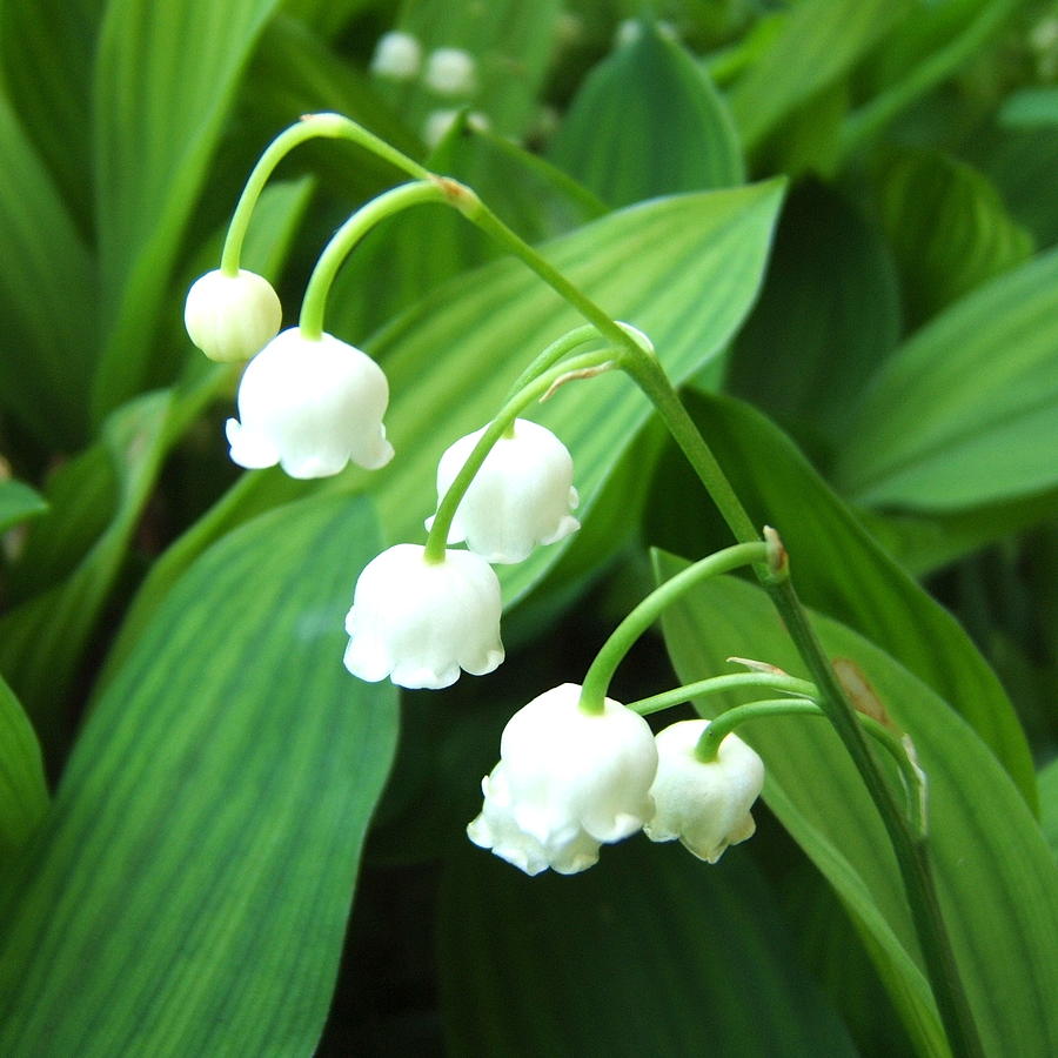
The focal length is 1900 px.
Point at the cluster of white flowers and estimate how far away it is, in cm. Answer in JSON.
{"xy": [461, 598], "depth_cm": 8.9}
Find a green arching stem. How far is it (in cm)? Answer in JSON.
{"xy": [792, 621], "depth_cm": 9.1}
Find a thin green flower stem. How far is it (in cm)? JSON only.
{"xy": [812, 708], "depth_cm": 9.1}
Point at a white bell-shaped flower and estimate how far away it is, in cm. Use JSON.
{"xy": [566, 784], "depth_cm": 8.6}
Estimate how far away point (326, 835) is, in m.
0.108
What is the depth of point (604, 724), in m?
0.086
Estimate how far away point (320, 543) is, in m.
0.119
